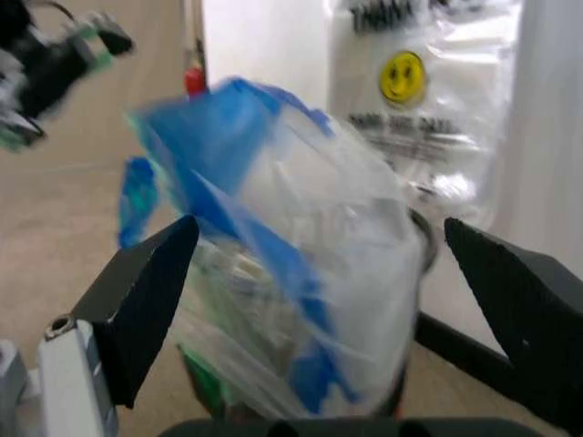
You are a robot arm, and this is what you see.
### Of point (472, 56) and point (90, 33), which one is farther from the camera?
Point (472, 56).

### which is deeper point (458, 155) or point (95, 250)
Point (95, 250).

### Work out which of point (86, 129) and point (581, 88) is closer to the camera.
Point (581, 88).

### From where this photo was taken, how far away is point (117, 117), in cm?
203.4 centimetres.

